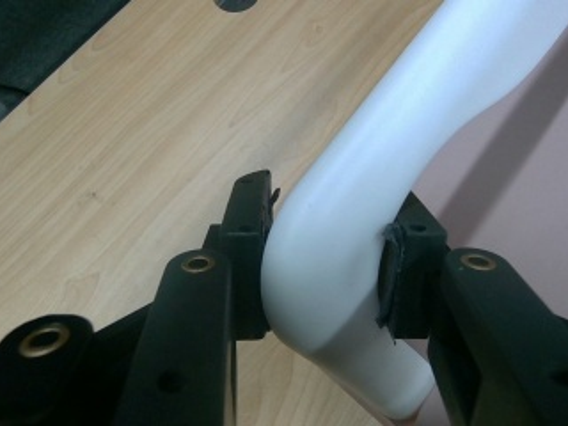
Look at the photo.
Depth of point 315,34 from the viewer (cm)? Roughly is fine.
39 centimeters

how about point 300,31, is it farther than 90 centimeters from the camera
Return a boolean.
false

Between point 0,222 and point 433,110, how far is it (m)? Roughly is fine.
0.38 meters

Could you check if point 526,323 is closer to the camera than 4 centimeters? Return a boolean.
false

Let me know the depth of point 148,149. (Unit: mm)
357 millimeters

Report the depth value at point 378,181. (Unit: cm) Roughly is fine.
9 centimeters

